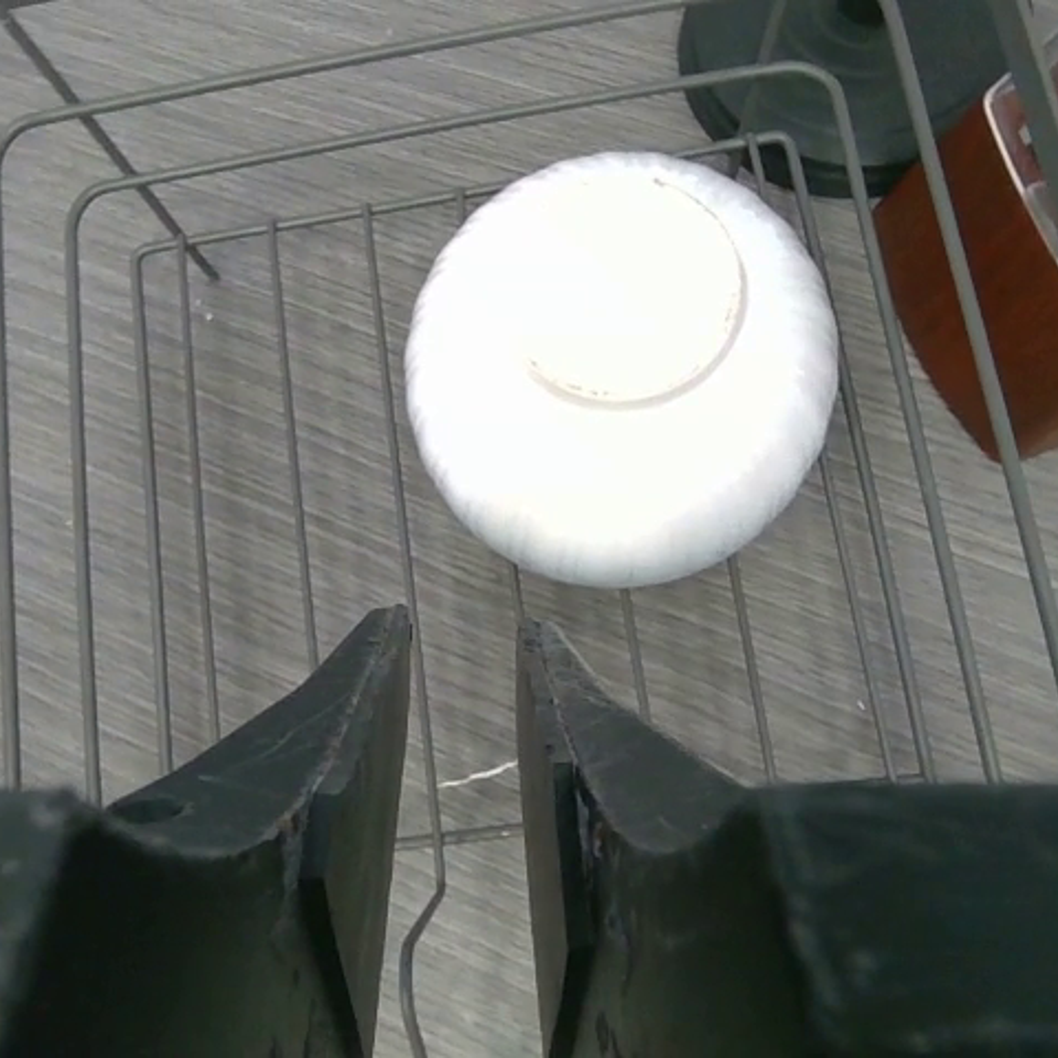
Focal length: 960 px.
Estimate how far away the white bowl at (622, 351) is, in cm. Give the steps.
Real size ≈ 10.2 cm
Opposite edges: (621, 153), (621, 587)
Size in pixels = 587 - 153 = 434 px
Depth = focal length * real size / size in pixels = 960 * 10.2 / 434 = 22.6 cm
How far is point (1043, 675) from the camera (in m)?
0.273
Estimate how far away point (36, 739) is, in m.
0.301
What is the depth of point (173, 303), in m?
0.326
